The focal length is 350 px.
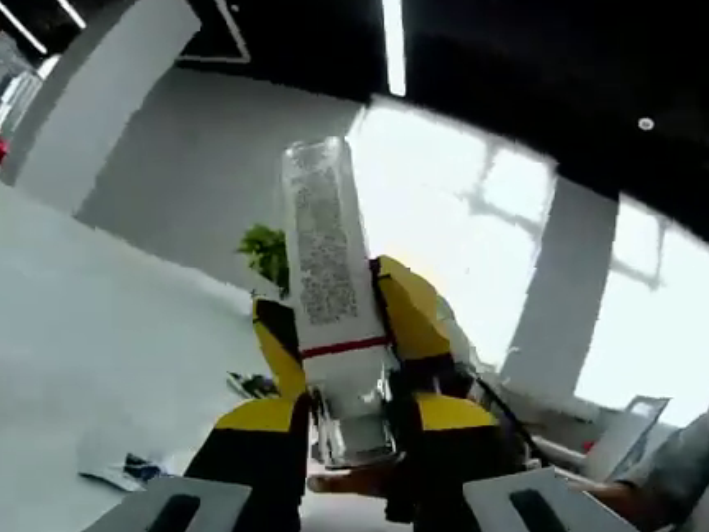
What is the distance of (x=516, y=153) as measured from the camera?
2.62 m

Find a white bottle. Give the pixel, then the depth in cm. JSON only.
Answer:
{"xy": [325, 256], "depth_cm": 11.3}

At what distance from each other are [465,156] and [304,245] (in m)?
2.83

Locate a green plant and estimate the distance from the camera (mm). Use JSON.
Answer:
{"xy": [266, 252], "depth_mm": 1033}

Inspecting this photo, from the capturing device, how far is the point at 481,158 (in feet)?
8.62

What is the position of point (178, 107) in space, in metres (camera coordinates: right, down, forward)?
(-1.878, -1.645, 3.073)

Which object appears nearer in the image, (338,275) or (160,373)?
(338,275)

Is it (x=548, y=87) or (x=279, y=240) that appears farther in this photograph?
(x=548, y=87)

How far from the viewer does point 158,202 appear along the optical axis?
9.265 ft

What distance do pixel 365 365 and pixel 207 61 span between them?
4040 mm

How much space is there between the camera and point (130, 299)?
46.3 centimetres

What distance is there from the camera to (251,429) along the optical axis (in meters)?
0.09

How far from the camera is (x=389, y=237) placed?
2.56 m

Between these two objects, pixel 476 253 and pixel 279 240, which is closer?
pixel 279 240

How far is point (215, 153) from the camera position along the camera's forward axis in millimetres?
2863

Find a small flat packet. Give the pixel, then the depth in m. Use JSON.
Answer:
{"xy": [125, 465], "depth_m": 0.140}

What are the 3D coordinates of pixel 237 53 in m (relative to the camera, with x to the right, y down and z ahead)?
(-1.211, -2.161, 2.947)

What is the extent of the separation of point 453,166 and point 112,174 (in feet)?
11.17

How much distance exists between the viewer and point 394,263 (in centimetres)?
11.3

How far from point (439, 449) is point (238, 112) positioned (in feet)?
11.24
